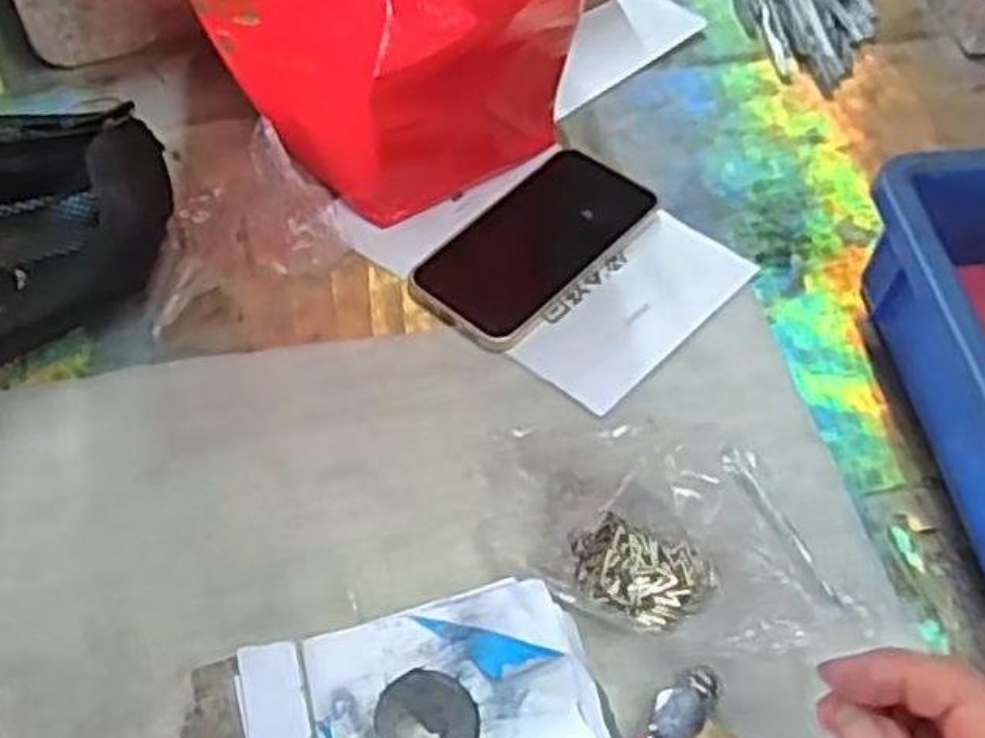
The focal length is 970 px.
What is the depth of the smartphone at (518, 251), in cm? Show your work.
Edge pixels: (448, 325), (629, 178)
Real size parallel to the image plane ≈ 13.4 cm
Apparent size = √((629 - 448)² + (325 - 178)²) = 233 px
Distance = focal length · real size / apparent size = 970 · 13.4 / 233 = 55.8 cm
